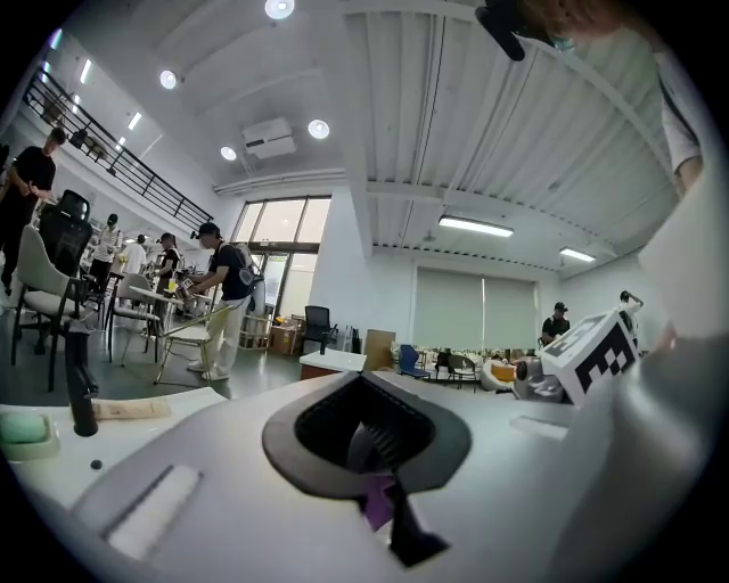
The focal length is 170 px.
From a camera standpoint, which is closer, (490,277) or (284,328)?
(284,328)

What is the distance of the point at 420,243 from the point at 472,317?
2.105m

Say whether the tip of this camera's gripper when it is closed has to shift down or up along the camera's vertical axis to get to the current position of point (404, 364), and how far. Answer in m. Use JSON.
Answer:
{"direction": "down", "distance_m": 1.233}

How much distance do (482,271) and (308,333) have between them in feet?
13.643

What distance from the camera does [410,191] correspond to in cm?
197.5

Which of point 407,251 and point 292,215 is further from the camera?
point 292,215

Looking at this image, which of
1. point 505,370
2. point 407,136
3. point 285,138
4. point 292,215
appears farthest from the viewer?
point 292,215

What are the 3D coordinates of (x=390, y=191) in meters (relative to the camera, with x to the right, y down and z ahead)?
(0.404, -1.214, 2.003)

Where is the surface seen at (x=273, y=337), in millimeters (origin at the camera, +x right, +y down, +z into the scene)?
(-1609, 965, 3032)

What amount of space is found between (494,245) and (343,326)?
355.7 centimetres

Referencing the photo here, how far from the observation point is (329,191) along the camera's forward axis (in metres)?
4.769

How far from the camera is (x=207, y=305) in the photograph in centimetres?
416.6

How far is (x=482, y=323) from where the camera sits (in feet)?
11.456

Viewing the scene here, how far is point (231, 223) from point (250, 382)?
5.586 m

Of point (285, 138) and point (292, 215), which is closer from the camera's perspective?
point (285, 138)

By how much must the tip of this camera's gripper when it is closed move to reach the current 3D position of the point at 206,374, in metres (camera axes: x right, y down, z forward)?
(-1.467, 0.786, 1.123)

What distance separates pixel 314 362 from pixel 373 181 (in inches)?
86.78

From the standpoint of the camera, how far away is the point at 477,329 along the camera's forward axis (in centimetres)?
347.9

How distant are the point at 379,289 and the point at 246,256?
279.6 centimetres

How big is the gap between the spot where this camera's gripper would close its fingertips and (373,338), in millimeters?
3568

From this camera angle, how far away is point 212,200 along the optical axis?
473.6 centimetres

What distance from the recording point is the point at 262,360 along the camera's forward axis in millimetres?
2271

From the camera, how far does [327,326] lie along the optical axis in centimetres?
277.9

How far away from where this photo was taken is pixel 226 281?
1.377 m

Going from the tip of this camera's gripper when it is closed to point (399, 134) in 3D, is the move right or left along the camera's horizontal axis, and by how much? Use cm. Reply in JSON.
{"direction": "right", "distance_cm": 40.9}

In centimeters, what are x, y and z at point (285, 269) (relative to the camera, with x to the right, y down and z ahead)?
(-197.0, -48.8, 443.8)

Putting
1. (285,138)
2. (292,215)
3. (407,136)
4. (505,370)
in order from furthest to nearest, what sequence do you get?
(292,215) > (285,138) > (505,370) > (407,136)
